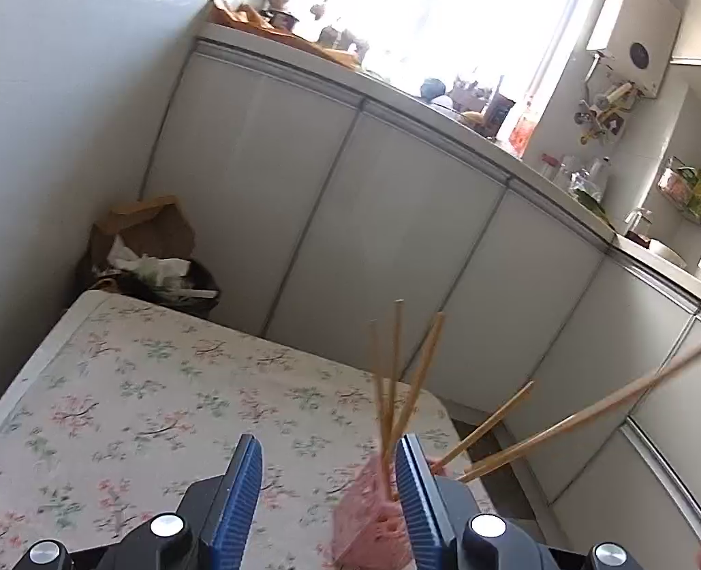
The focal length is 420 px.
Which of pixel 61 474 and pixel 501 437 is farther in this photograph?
pixel 501 437

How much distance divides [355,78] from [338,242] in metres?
0.383

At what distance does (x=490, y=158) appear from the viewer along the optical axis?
94.1 cm

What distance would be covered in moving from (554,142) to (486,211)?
786mm

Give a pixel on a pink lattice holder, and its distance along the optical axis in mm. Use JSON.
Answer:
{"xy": [373, 524], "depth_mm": 296}

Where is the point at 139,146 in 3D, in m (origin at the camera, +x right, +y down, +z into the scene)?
(-0.421, -0.296, 0.749)

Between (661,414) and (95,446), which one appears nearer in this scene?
(95,446)

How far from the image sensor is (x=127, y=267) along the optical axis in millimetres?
638

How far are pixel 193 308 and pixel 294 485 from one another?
41.0 cm

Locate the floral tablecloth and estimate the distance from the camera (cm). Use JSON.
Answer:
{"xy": [143, 415], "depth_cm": 37.4}

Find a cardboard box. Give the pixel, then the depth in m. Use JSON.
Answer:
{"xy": [167, 228], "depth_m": 0.771}

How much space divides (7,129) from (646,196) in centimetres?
175.0

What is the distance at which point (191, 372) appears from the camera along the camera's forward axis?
1.548 feet

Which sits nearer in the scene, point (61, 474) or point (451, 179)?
point (61, 474)

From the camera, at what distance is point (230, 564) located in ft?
0.225

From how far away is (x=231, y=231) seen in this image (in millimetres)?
941

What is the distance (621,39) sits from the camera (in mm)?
1186

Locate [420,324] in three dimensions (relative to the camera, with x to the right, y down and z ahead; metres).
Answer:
(0.185, 0.103, 1.096)

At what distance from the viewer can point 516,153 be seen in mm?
1434

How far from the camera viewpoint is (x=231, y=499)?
0.262 feet
